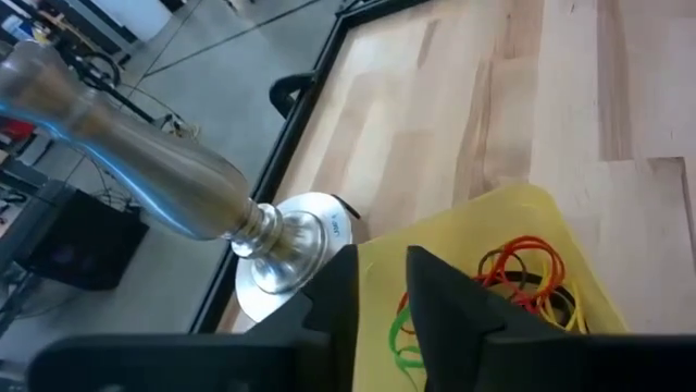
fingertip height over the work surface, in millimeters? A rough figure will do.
The tool tip's height over the work surface is 155 mm.
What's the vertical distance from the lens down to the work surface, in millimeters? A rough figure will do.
The camera is 246 mm above the work surface.
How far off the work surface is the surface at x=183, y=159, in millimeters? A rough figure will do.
The surface at x=183, y=159 is 160 mm above the work surface.
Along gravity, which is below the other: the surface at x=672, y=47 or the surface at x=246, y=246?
Of the surface at x=672, y=47 and the surface at x=246, y=246, the surface at x=672, y=47 is lower.
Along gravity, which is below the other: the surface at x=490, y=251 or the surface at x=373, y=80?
Of the surface at x=490, y=251 and the surface at x=373, y=80, the surface at x=373, y=80 is lower.
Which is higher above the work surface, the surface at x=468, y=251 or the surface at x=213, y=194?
Of the surface at x=468, y=251 and the surface at x=213, y=194, the surface at x=213, y=194 is higher.
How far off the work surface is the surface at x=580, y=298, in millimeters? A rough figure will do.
Measured up from the work surface, the surface at x=580, y=298 is at 30 mm.
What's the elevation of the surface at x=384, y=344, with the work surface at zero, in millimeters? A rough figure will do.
Relative to the work surface, the height of the surface at x=384, y=344 is 33 mm.
